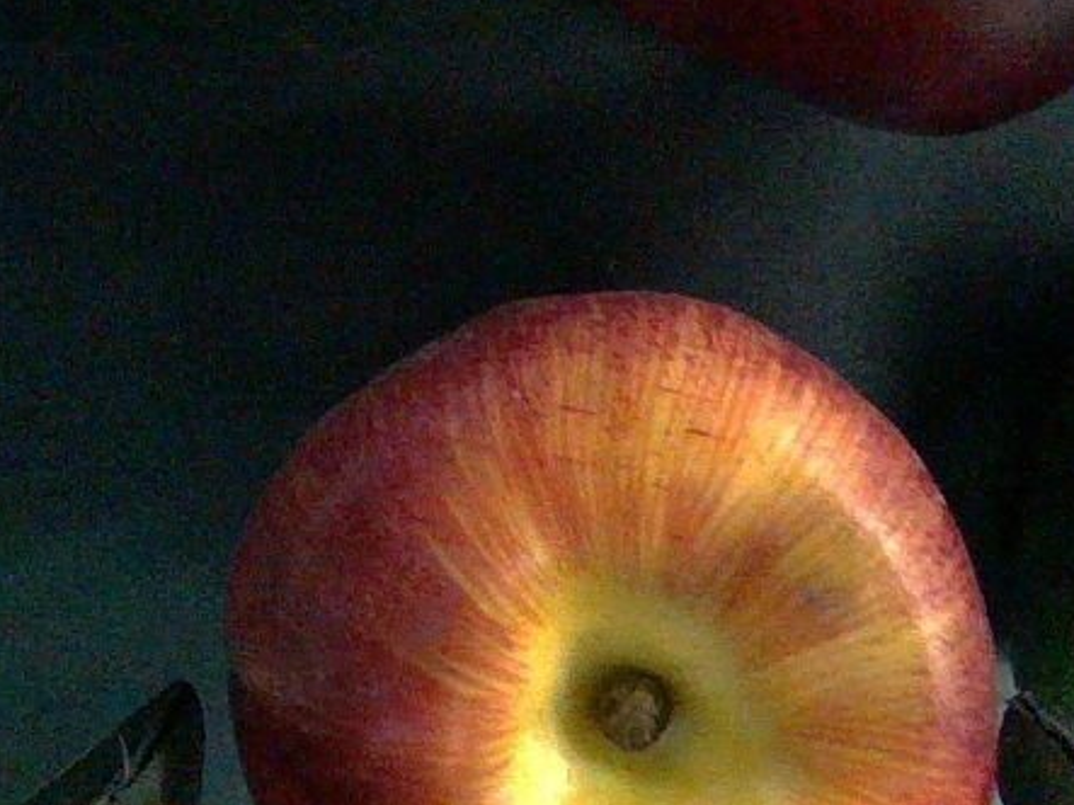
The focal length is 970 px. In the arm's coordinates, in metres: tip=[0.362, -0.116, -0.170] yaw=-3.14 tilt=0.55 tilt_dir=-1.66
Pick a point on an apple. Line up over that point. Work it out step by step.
Apple: at (471, 522)
Going straight down, the gripper lands at: (595, 725)
Gap right in the image ≈ -0.014 m
Gap up in the image ≈ 0.021 m
Image right, in the arm's axes = (cos(yaw), sin(yaw)) = (cos(-3.14), sin(-3.14)) = (-1.000, -0.002)
Image up, in the arm's axes = (-sin(yaw), cos(yaw)) = (0.002, -1.000)
Move = gap right · image right + gap up · image up = -0.014 · (-1.000, -0.002) + 0.021 · (0.002, -1.000) = (0.014, -0.021) m
Goal = tip + move = (0.362, -0.116) + (0.014, -0.021) = (0.376, -0.137) m
Distance to move = √(0.014² + (-0.021)²) = 0.025 m
Lined up to begin with (within 0.02 m)? 0.025 ≥ 0.02, so no
